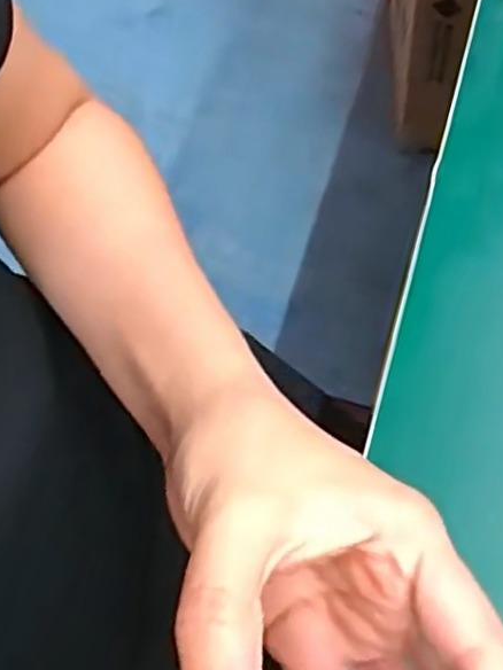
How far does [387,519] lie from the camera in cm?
20.7

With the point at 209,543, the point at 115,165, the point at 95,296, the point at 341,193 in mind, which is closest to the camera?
the point at 209,543

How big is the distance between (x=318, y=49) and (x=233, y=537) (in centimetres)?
112.7

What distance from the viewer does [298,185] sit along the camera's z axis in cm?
107.0

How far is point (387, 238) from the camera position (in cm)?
106.8

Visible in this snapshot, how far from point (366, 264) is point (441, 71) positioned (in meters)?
0.29

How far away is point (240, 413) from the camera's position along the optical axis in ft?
0.76

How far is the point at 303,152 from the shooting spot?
1082mm

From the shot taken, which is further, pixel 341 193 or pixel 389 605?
pixel 341 193

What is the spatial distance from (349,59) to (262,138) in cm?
20.4

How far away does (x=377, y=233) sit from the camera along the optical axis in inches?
42.41

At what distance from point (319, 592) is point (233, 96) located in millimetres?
1031

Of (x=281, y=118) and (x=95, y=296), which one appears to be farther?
(x=281, y=118)

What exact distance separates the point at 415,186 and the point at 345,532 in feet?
3.08

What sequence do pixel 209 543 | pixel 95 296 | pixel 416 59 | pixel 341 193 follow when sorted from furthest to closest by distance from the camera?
pixel 341 193 → pixel 416 59 → pixel 95 296 → pixel 209 543

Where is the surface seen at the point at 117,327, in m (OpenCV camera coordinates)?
(-0.050, -0.004, 0.302)

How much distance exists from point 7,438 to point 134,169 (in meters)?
0.13

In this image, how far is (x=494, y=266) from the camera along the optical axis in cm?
31.1

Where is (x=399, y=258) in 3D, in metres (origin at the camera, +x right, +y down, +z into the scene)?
(0.206, -0.107, 1.049)

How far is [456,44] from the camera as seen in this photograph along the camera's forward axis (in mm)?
843

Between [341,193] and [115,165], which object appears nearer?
[115,165]

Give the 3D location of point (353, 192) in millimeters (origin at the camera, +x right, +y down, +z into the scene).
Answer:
(150, -212, 1112)

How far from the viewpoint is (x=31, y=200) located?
0.34 m
